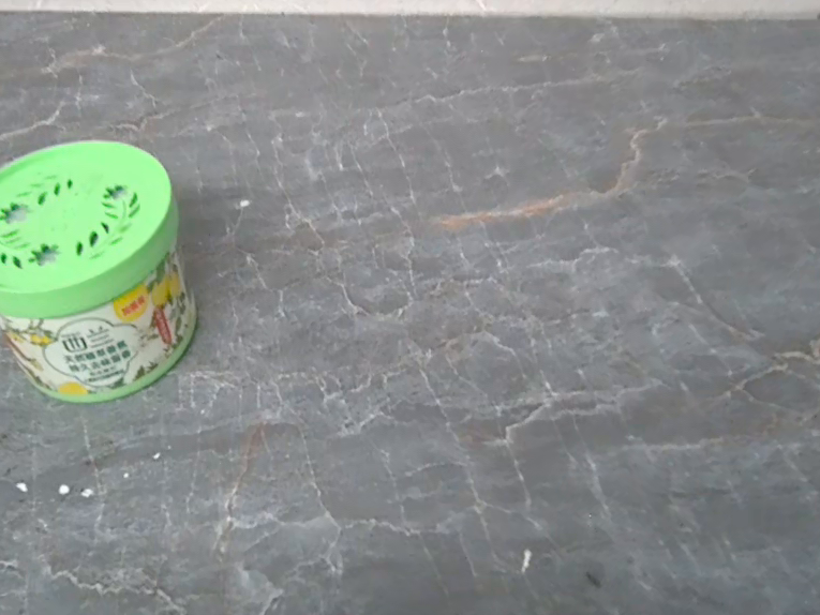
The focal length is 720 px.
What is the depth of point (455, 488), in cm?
21.5
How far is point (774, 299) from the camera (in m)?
0.258
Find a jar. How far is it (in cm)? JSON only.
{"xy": [73, 272], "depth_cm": 20.8}
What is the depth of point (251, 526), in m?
0.209
